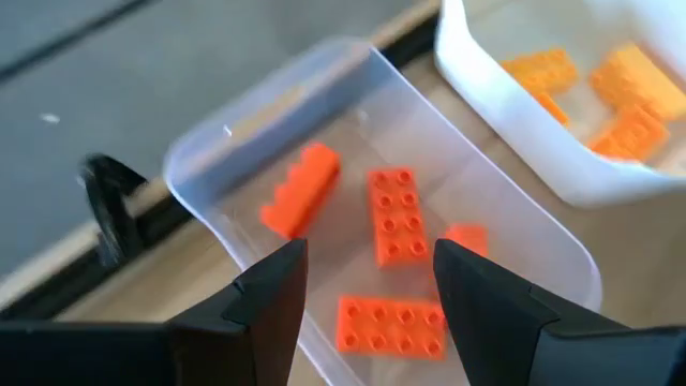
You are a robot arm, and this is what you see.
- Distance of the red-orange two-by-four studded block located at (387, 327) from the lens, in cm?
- Roughly 20.1 centimeters from the viewpoint.
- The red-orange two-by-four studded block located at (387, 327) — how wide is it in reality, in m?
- I'd put it at 0.029 meters.
